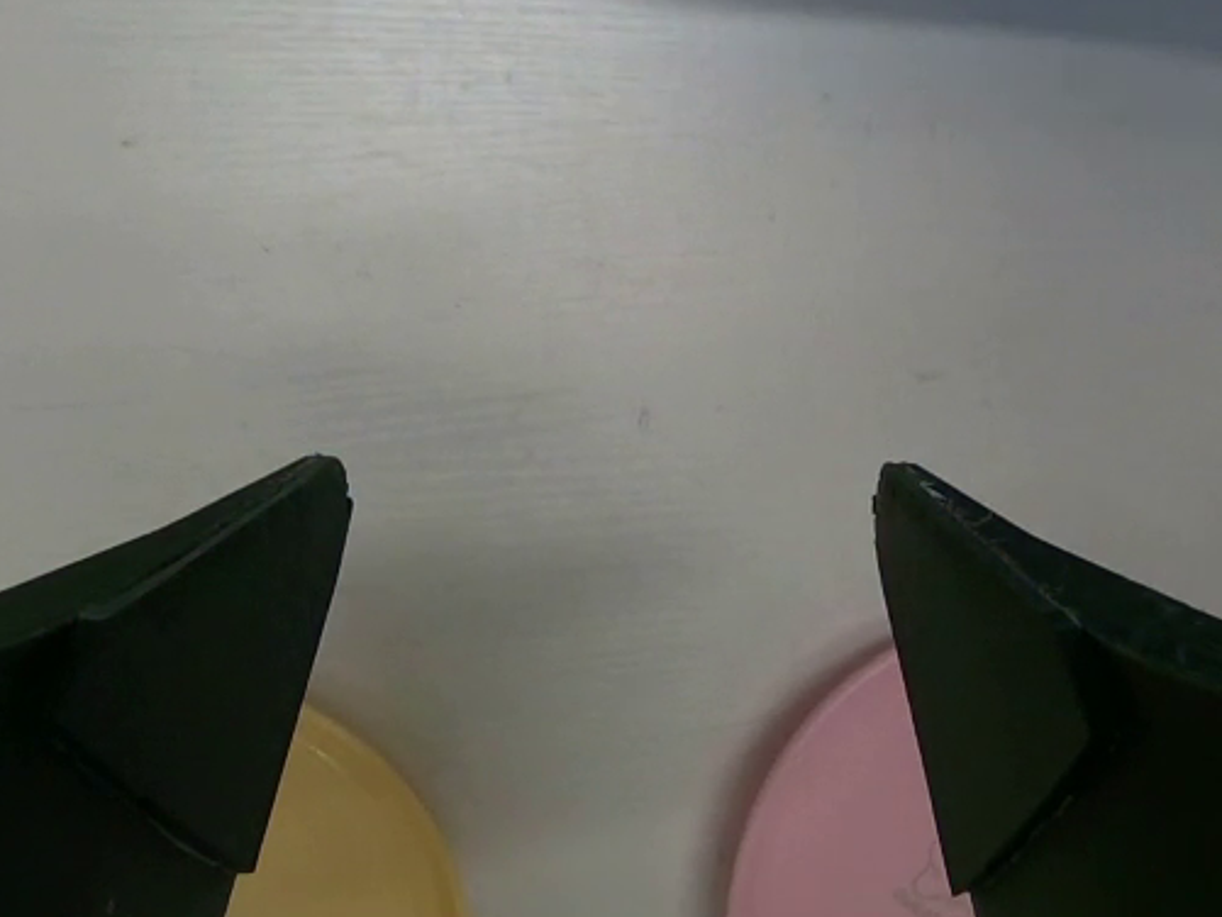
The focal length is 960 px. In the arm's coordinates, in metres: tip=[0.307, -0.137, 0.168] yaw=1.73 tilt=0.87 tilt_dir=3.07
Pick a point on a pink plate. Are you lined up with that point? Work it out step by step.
Pink plate: at (840, 871)
Going straight down, the gripper lands at: (497, 408)
Offset right in the picture ≈ 0.119 m
Offset up in the picture ≈ -0.167 m
Picture right, in the arm's axes = (cos(yaw), sin(yaw)) = (cos(1.73), sin(1.73)) = (-0.159, 0.987)
Picture up, in the arm's axes = (-sin(yaw), cos(yaw)) = (-0.987, -0.159)
Move = offset right · picture right + offset up · picture up = 0.119 · (-0.159, 0.987) + (-0.167) · (-0.987, -0.159) = (0.146, 0.144) m
New position = tip + move = (0.307, -0.137) + (0.146, 0.144) = (0.453, 0.007) m
Distance to move = √(0.146² + 0.144²) = 0.205 m
Lined up (within 0.02 m)? 0.205 ≥ 0.02, so no
